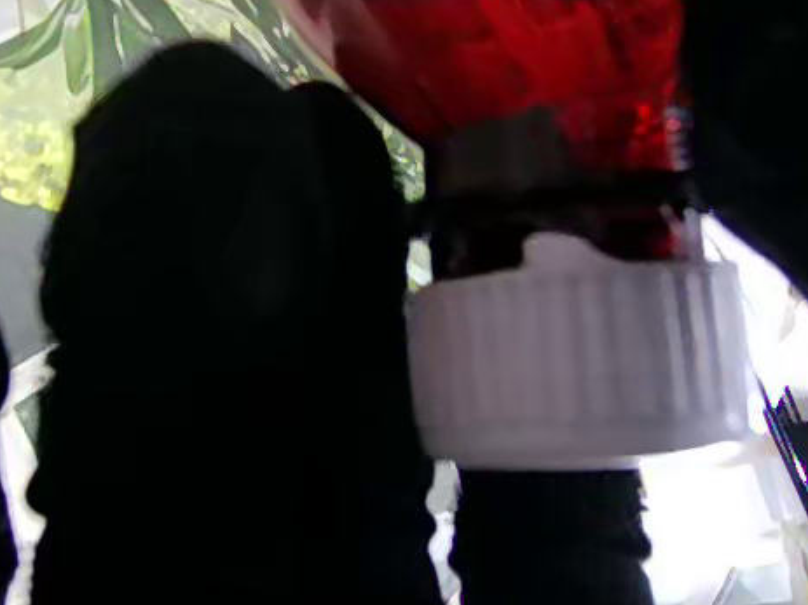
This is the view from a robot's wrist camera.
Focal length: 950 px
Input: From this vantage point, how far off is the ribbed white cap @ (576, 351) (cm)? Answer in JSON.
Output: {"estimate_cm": 8.1}
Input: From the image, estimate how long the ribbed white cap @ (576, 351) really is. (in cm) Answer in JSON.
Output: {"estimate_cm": 2.9}
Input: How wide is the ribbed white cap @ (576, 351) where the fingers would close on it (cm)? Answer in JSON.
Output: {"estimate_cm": 2.0}
